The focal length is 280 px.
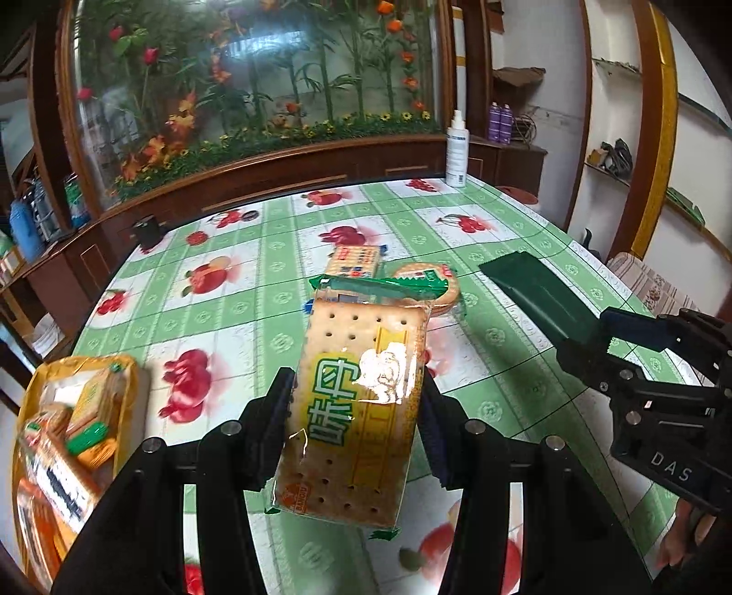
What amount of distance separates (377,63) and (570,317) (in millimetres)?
1374

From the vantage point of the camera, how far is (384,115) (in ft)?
3.68

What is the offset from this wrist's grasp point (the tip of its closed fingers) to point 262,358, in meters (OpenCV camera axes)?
(-0.083, 0.020, 0.120)

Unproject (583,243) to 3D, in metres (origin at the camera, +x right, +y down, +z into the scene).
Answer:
(1.180, -0.288, 1.053)

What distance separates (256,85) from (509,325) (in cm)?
125.1

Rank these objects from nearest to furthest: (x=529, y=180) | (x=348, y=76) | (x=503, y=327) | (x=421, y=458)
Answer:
(x=421, y=458) → (x=503, y=327) → (x=348, y=76) → (x=529, y=180)

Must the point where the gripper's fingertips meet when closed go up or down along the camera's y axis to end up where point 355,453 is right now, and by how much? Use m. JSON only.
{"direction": "down", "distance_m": 0.021}

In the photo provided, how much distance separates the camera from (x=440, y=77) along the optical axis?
3.326 feet

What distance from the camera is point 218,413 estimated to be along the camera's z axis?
207 millimetres

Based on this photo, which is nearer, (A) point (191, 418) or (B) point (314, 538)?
(B) point (314, 538)

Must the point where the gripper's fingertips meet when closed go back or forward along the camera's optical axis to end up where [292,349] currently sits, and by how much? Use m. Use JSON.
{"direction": "forward", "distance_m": 0.126}

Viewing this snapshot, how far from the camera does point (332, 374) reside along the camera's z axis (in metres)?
0.10

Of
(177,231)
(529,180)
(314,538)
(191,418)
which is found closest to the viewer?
(314,538)

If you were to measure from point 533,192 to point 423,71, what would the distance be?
0.93m

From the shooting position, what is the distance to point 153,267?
405 mm

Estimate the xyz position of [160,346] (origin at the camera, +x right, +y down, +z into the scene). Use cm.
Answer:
(-21.9, 5.3, 26.7)

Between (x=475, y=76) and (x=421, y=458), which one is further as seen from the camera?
(x=475, y=76)

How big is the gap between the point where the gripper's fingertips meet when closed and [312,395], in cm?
3.2

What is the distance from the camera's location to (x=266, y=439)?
0.08 meters

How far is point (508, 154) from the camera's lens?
113.8 centimetres

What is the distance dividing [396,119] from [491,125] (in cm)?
50.3

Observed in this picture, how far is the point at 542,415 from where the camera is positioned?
179 mm

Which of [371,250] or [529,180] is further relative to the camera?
[529,180]

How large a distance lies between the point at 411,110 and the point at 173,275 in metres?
1.28

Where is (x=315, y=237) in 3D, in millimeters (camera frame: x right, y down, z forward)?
(-55, -94, 416)

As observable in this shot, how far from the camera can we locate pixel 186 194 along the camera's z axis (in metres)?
1.01

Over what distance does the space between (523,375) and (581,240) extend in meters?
1.37
